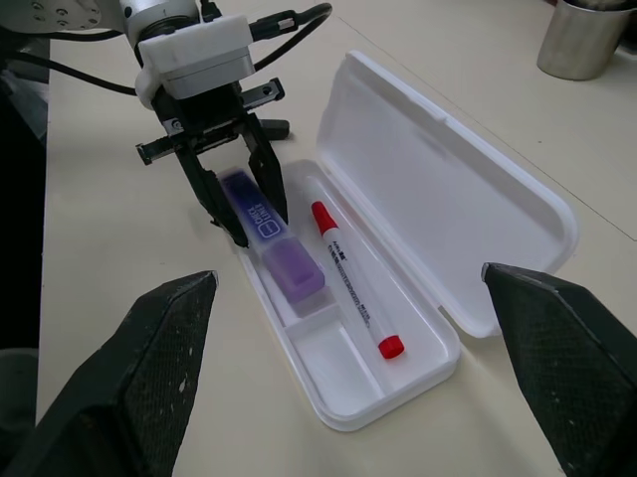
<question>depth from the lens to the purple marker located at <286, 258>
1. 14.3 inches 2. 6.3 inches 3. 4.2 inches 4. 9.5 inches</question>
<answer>4</answer>
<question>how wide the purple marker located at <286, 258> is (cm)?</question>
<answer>2.7 centimetres</answer>
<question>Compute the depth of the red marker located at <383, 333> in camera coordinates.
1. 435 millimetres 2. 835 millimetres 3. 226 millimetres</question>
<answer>3</answer>
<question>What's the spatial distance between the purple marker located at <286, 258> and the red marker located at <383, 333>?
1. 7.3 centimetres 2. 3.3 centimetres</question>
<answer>1</answer>
